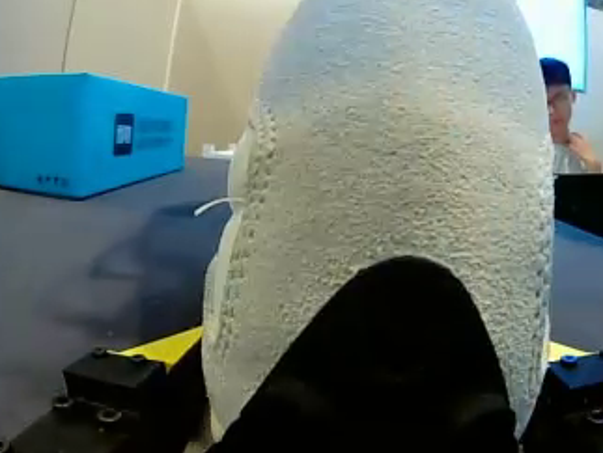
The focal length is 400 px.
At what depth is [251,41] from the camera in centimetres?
236.9

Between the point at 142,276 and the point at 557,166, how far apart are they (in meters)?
1.471

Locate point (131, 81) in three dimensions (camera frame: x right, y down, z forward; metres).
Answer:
(-1.211, -0.963, 2.435)

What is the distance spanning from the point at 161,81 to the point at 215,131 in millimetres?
607

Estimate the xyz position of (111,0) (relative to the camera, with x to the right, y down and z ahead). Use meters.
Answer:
(-1.346, -1.445, 2.119)

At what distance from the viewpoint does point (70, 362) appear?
0.442ft

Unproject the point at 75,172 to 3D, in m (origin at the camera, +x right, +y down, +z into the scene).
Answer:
(-0.259, -0.053, 0.394)

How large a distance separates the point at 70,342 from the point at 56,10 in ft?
8.405

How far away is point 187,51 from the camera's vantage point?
2.530 m

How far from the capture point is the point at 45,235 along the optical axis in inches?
10.75

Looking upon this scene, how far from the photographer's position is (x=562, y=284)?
10.02 inches

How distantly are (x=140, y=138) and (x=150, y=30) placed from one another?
2.401 metres

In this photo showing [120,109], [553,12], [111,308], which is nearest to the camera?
[111,308]

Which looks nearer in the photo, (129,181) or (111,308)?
(111,308)

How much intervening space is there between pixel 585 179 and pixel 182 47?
263.9 centimetres

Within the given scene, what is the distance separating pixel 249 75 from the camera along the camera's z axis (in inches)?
95.15

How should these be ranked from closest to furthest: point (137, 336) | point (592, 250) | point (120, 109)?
point (137, 336) < point (592, 250) < point (120, 109)

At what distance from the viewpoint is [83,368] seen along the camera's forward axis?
72 millimetres

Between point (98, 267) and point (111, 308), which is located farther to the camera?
point (98, 267)

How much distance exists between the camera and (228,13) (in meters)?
2.376

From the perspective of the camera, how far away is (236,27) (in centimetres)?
237.9

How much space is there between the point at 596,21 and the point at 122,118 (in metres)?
2.540
